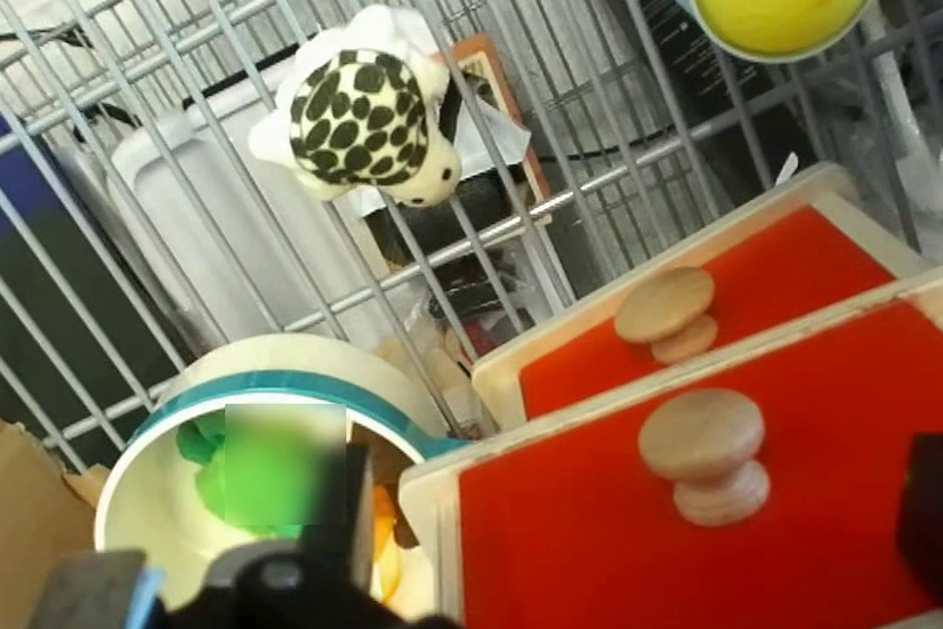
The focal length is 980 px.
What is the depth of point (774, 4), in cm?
24.1
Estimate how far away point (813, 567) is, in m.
0.173
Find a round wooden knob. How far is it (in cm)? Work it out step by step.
Position in the image: (703, 435)
Edges: (645, 464), (758, 453)
Span in the image = sqrt((758 - 645)^2 + (464 - 453)^2) = 114 px
Real span ≈ 2.1 cm
Distance from the camera = focal length * real span / span in the image = 980 * 2.1 / 114 = 18.1 cm
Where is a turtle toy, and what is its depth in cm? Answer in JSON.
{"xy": [365, 115], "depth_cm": 29.9}
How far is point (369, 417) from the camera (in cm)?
31.4
